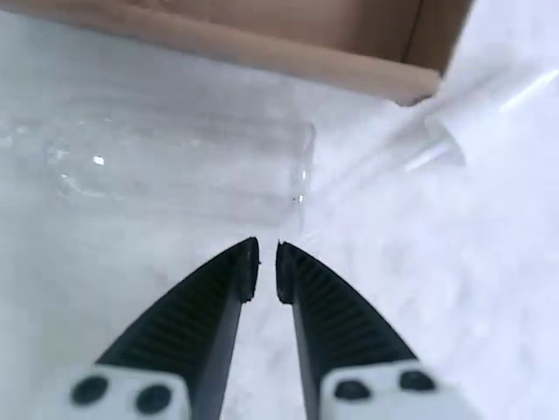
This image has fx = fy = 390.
1. Estimate the camera's range to the surface at x=132, y=170.
17.2 centimeters
2. camera to the surface at x=117, y=402 longer than camera to the surface at x=158, y=93?
No
3. is the surface at x=258, y=132 further away than 7 centimeters from cam
Yes
4. Where along the depth axis is the surface at x=105, y=239, counting from the camera?
17.8 centimeters
5. Please tell me the depth of the surface at x=527, y=324 as seen from the camera.
17.4 centimeters
6. What distance is the surface at x=44, y=30 from the camera at?
16.4 centimeters
